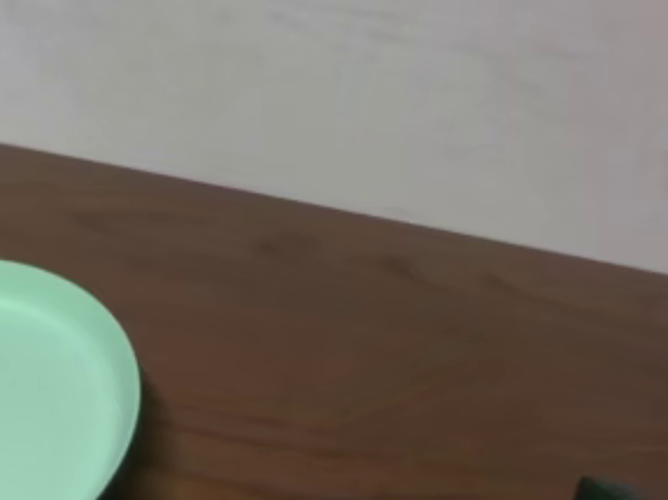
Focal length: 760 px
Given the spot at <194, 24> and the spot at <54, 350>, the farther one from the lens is the spot at <194, 24>.
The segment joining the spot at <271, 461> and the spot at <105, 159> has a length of 348 millimetres.
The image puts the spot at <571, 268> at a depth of 622 millimetres.
